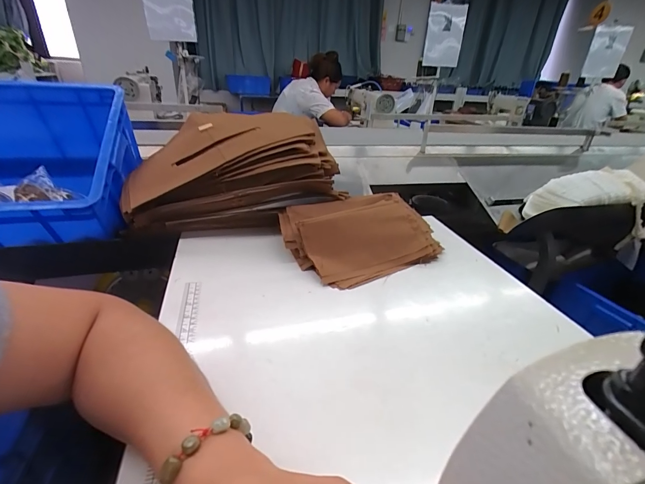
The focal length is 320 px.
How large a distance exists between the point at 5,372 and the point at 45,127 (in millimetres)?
717

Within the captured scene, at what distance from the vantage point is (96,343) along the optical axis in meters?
0.27

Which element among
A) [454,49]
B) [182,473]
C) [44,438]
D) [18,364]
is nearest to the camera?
[182,473]

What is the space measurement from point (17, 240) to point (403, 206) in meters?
0.66

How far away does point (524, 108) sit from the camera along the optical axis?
6.990 feet

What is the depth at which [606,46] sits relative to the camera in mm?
1935

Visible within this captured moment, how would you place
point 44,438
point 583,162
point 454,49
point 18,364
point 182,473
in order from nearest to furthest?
1. point 182,473
2. point 18,364
3. point 44,438
4. point 583,162
5. point 454,49

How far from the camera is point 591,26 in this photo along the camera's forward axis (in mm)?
1995

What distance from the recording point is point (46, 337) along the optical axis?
25.0cm

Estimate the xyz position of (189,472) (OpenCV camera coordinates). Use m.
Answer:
(-0.082, 0.142, 0.198)

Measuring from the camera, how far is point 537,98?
2091 millimetres

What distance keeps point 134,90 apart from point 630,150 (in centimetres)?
212.1

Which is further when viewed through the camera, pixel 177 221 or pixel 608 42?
pixel 608 42

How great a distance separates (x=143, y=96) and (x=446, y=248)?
1574mm

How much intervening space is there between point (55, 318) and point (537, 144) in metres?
1.50

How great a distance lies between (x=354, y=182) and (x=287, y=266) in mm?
496

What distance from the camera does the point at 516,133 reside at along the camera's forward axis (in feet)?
4.01

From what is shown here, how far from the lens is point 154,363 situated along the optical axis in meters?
0.27

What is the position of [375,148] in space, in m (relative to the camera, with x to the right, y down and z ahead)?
(0.172, -0.305, 1.043)

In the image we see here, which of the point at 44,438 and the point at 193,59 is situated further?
the point at 193,59

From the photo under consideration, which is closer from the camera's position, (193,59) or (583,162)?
(583,162)

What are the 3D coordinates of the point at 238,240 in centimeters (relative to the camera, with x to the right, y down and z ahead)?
(-15.2, -0.3, 58.0)

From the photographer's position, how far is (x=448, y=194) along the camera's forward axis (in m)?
1.02
